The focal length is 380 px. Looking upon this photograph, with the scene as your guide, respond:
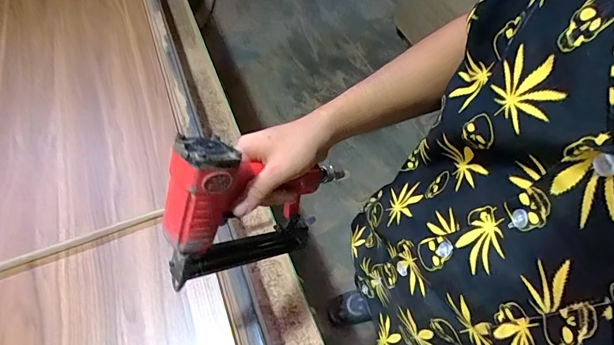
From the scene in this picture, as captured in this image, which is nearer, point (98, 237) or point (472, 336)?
point (472, 336)

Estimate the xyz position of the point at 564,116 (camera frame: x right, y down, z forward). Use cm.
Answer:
(15.1, -3.3, 22.3)

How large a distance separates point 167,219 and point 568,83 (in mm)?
353

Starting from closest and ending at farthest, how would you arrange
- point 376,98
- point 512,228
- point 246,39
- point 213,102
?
1. point 512,228
2. point 376,98
3. point 213,102
4. point 246,39

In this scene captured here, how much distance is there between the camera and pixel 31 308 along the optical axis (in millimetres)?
589

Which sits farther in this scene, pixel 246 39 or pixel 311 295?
pixel 246 39

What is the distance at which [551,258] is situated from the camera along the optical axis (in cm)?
23.2

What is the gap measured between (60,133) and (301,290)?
58.3 centimetres

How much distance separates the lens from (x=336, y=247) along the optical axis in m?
1.556

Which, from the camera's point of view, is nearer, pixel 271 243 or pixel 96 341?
pixel 271 243

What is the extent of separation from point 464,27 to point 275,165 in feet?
0.880

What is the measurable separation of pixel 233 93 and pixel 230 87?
0.046 m

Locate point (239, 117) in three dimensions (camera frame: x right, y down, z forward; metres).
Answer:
(-0.306, -0.248, 1.733)

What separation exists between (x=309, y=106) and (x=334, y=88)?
190mm

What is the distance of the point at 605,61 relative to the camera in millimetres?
198

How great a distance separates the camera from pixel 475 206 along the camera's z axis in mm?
313

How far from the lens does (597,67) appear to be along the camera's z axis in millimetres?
203

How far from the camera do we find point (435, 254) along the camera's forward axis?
33.6 centimetres

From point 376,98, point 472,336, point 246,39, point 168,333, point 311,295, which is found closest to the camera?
point 472,336

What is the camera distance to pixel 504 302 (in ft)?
0.885

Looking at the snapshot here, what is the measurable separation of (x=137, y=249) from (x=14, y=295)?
0.194 meters

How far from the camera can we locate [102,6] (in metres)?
1.061

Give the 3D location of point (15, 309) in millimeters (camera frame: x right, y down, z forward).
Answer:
(-448, 211, 589)
